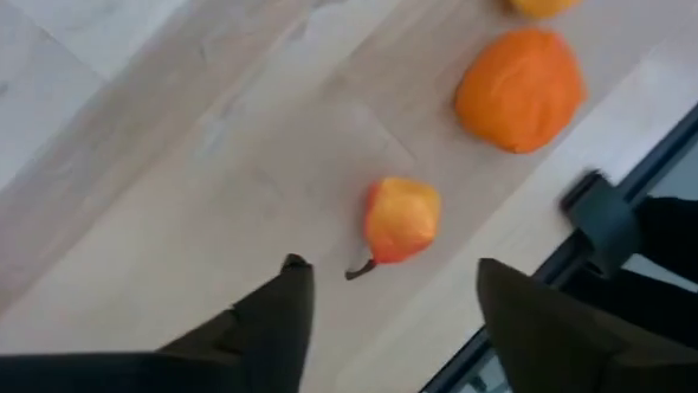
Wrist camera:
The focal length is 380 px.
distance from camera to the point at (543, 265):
0.19 m
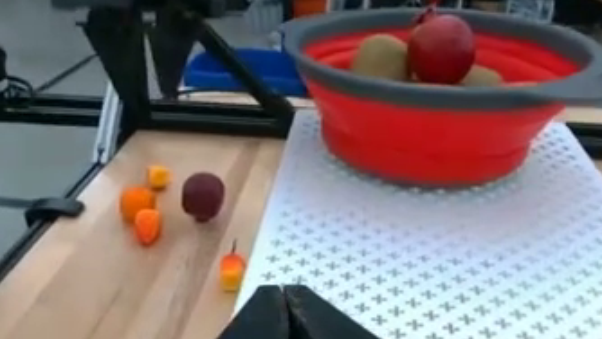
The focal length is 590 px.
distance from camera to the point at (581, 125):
0.84 m
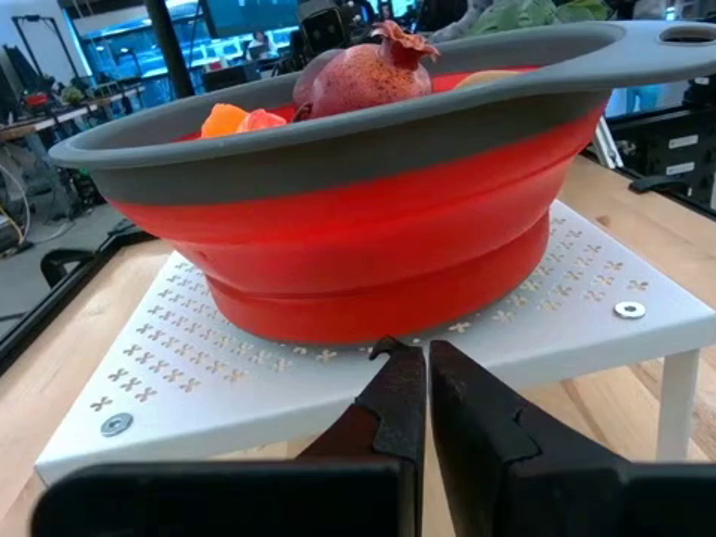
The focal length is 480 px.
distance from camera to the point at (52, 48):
5.16 m
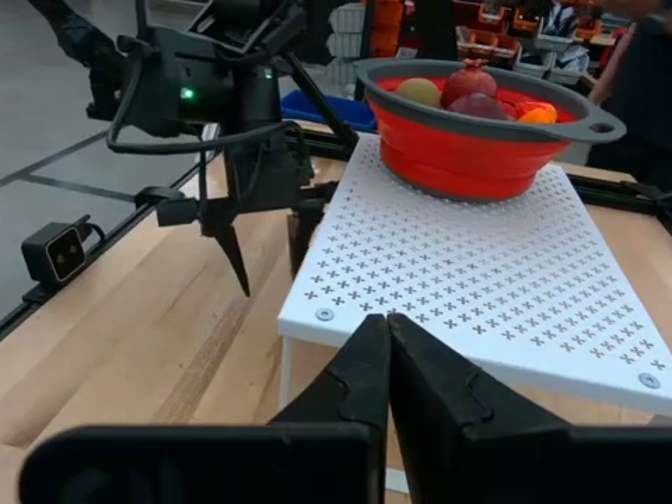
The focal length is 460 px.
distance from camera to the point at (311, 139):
0.82 m
